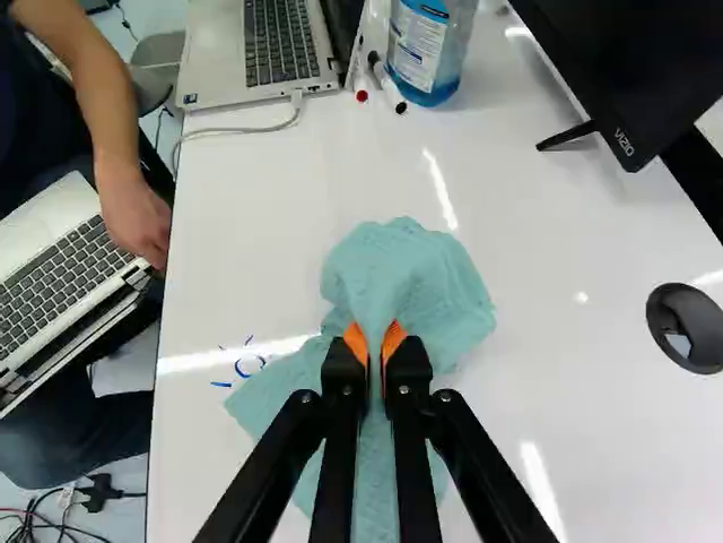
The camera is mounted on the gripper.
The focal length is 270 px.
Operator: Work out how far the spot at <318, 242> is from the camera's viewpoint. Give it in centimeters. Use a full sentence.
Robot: The spot at <318, 242> sits 28.9 centimeters from the camera.
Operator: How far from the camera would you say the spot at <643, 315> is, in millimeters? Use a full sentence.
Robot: The distance between the lens and the spot at <643, 315> is 259 millimeters.
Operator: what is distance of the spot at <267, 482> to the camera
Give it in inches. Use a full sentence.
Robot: The distance from the camera to the spot at <267, 482> is 3.5 inches.
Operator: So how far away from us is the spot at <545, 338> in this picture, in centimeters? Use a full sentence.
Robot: From where the picture was taken, the spot at <545, 338> is about 25.1 centimeters away.
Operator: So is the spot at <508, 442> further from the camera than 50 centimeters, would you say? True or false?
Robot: False.
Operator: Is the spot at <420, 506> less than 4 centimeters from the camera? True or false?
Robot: False.
